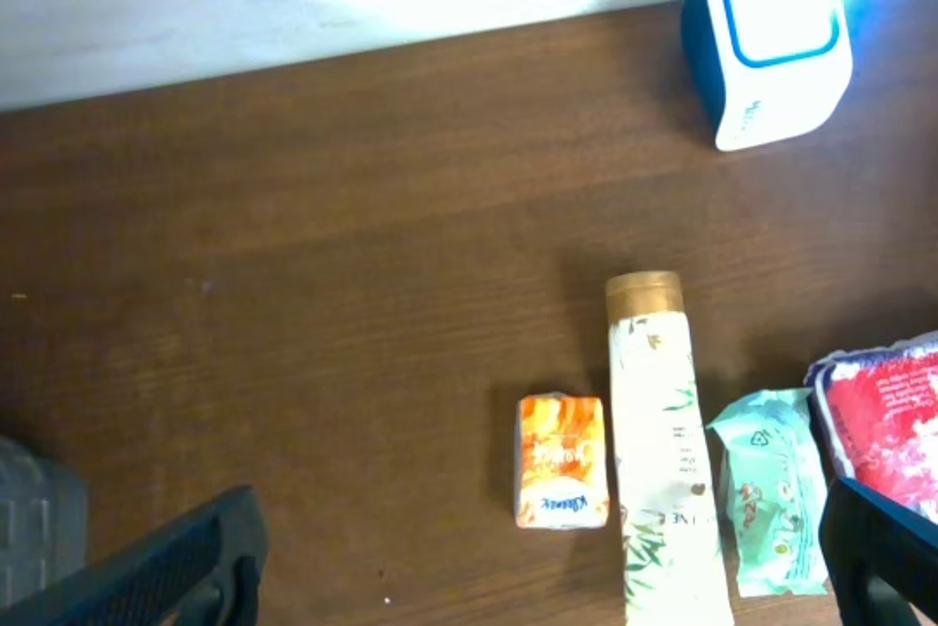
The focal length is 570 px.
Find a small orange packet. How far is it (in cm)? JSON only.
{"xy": [563, 498], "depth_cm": 33.5}
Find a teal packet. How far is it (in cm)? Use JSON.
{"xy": [772, 489], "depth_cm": 31.5}
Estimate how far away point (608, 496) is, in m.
0.357
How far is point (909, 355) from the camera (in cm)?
33.0
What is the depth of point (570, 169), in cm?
41.8
